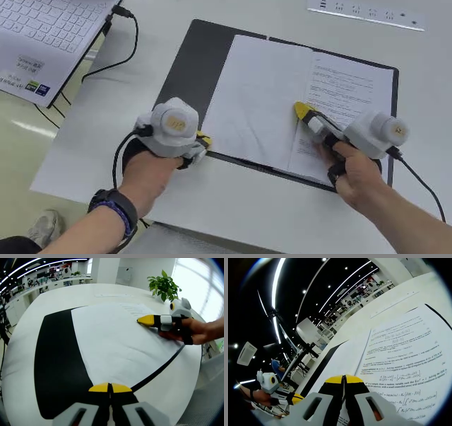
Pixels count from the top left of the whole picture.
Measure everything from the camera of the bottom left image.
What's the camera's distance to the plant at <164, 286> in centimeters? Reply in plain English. 57.2 cm or so.
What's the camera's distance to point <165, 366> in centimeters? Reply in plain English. 16.1 cm or so.
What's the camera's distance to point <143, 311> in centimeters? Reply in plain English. 33.4 cm or so.
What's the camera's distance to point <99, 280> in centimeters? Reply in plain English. 216.8 cm or so.
